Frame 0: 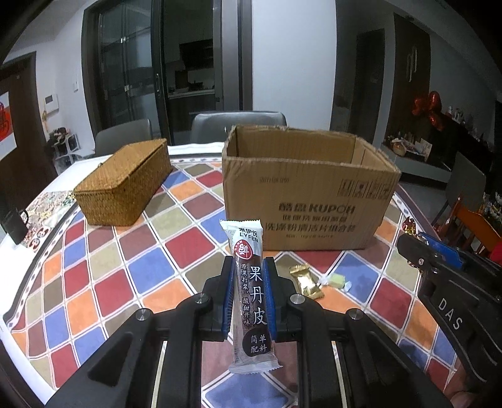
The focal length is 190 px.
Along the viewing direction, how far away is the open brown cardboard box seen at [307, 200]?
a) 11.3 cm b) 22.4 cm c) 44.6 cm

b)

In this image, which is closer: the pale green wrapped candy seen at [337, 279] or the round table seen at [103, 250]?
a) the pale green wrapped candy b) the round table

a)

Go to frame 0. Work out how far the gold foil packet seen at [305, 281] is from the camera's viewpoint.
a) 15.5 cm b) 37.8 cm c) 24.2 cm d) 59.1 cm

c)

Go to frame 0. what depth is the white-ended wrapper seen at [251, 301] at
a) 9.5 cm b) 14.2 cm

a)

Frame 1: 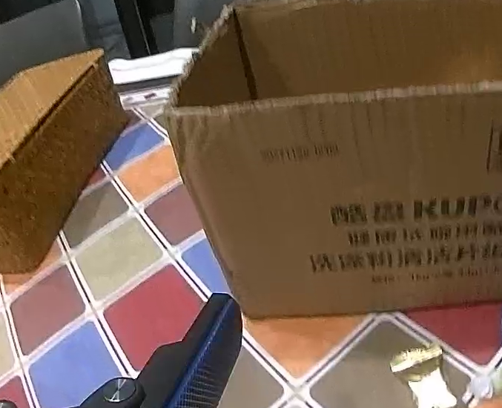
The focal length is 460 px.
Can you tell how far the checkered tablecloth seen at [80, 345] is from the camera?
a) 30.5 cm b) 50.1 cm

a)

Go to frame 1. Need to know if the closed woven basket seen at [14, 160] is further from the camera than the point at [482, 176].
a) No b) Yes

b)

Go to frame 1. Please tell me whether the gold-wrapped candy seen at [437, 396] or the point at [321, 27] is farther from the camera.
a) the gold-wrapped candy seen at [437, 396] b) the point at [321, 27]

b)

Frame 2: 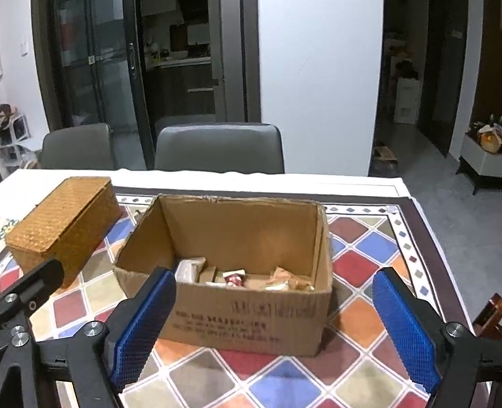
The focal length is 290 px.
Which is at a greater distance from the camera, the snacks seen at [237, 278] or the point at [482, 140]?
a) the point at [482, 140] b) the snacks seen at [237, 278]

a)

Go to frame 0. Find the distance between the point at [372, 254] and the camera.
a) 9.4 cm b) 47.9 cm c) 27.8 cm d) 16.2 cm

c)

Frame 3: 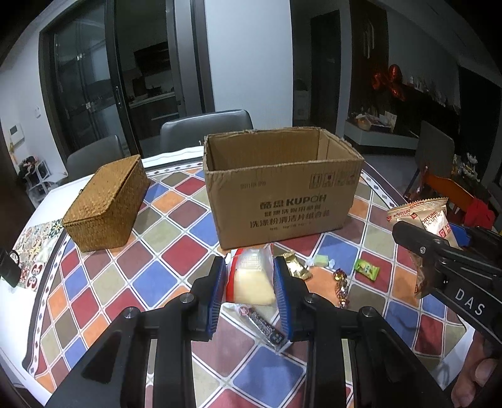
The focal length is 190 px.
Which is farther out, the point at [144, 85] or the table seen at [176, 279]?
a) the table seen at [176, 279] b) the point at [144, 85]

b)

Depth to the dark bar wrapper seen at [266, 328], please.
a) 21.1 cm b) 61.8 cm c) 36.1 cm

a)

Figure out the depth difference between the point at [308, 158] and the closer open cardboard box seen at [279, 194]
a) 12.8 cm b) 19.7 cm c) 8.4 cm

a)

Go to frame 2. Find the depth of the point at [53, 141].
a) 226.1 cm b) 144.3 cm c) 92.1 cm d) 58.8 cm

c)

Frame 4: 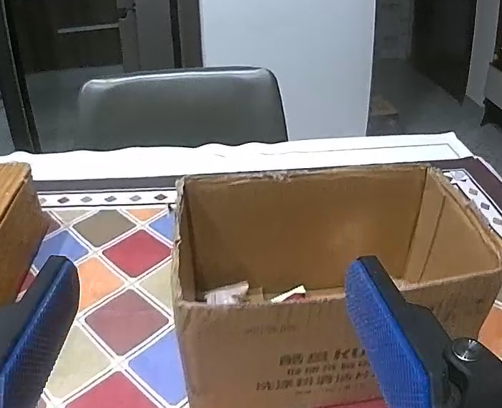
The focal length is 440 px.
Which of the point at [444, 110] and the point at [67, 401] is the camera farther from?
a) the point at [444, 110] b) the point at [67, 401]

a)

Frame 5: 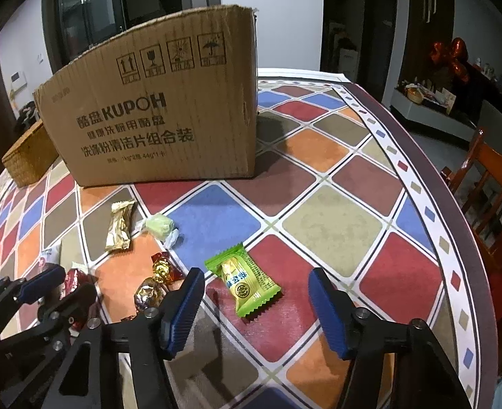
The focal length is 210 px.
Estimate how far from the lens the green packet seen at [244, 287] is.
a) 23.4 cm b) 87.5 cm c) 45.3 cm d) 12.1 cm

d)

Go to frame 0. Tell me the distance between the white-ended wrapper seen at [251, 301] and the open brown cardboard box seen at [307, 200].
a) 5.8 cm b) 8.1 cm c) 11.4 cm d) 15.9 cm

d)

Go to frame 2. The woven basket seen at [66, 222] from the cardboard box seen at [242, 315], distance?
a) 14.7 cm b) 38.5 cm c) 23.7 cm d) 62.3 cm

b)

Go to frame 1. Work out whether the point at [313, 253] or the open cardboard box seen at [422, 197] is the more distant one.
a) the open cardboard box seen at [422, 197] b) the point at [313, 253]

b)

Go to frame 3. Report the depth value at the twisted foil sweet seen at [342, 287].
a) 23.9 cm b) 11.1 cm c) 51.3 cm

a)

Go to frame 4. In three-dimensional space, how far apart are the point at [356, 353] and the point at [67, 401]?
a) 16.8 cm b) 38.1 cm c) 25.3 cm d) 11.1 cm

c)

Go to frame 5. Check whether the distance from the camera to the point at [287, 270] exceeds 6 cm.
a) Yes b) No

a)

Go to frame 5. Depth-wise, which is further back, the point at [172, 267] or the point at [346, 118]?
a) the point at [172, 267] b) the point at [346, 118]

b)

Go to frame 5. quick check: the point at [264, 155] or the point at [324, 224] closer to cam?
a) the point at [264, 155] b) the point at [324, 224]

b)

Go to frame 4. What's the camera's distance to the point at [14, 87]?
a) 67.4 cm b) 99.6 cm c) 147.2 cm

c)

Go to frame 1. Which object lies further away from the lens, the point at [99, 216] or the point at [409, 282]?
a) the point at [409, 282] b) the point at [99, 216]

b)

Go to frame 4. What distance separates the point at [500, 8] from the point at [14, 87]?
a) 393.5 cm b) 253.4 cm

b)

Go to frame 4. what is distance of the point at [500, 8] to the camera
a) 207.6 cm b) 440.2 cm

a)

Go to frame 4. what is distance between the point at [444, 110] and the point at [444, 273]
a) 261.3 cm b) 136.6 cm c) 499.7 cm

a)

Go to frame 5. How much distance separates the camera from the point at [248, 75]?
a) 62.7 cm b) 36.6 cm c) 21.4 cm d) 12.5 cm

d)

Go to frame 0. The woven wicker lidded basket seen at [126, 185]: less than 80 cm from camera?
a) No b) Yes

b)

